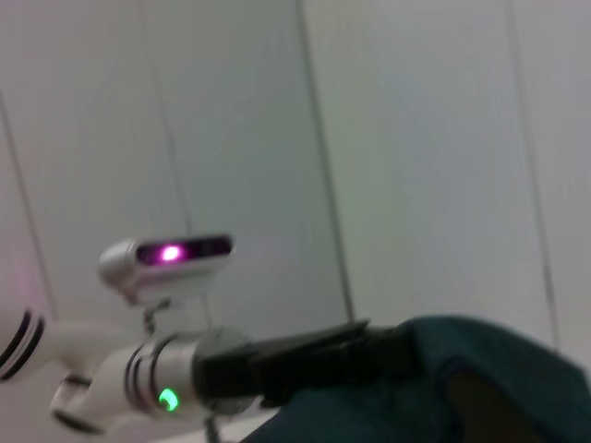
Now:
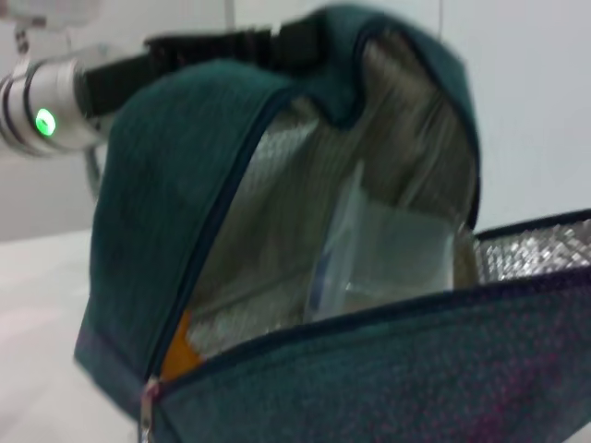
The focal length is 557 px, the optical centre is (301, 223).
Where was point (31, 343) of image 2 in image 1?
out of view
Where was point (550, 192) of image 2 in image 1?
out of view
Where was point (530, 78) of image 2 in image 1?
out of view
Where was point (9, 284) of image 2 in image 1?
out of view
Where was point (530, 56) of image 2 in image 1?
out of view
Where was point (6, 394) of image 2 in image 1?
out of view
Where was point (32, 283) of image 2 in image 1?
out of view
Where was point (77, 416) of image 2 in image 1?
out of view
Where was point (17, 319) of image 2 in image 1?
out of view
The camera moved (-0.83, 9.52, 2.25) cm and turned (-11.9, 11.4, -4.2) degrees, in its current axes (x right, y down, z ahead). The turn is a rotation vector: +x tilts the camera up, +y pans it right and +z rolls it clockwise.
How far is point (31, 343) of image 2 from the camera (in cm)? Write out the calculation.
Same point in image 1: out of view, so can't triangulate
Depth ~ 45.3 cm
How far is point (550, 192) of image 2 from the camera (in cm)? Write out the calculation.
Same point in image 1: out of view, so can't triangulate
Depth ~ 52.6 cm
